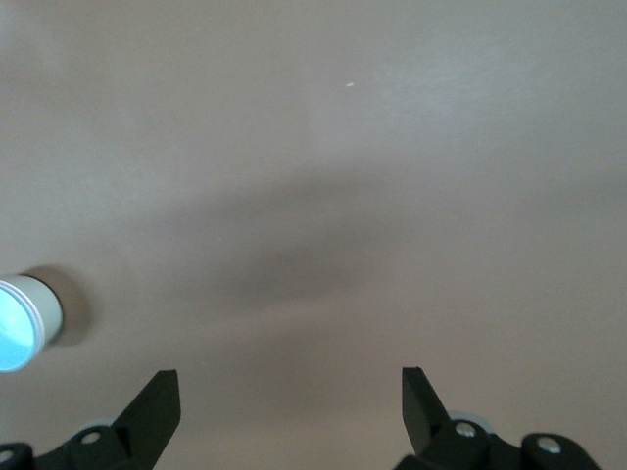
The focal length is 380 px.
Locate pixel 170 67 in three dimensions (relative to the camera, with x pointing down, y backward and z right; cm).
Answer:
(-19.0, -42.2, -16.3)

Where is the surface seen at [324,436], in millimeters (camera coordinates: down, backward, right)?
(264, -498, 12)

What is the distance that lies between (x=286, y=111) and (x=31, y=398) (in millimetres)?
567

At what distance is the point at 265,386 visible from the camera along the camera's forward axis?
1.627 ft

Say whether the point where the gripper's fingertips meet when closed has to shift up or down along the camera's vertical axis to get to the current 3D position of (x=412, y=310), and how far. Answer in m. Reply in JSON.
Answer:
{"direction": "down", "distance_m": 0.027}

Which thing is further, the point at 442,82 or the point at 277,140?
the point at 277,140

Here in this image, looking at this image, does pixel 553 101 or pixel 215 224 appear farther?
pixel 215 224

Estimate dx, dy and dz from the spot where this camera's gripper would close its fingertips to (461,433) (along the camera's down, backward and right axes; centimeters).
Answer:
(-0.6, 6.2, 5.0)

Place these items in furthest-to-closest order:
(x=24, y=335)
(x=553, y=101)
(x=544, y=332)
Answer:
(x=24, y=335), (x=544, y=332), (x=553, y=101)

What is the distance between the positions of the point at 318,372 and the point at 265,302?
0.370 ft

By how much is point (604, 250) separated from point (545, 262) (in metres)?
0.06

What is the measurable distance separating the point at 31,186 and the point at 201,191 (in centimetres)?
22.9

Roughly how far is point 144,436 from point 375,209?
34.0 cm

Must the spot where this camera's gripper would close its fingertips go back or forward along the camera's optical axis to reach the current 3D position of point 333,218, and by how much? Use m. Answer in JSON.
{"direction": "forward", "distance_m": 0.269}

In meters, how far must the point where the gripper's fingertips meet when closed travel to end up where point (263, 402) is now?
0.38

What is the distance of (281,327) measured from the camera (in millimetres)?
474

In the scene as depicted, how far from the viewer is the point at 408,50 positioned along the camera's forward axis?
38.1 centimetres

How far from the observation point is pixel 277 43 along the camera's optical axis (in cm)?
39.9

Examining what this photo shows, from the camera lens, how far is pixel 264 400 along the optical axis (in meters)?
0.50

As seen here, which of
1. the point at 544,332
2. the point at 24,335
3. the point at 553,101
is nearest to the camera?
the point at 553,101

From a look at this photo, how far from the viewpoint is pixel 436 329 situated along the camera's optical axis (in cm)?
44.3

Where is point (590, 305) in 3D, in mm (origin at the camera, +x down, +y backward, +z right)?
(75, -410, 300)

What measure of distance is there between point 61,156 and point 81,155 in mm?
29

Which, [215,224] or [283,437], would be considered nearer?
[215,224]

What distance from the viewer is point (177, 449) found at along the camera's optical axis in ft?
1.78

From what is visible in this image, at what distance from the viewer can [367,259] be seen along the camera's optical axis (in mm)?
437

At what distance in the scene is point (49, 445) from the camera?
1.897ft
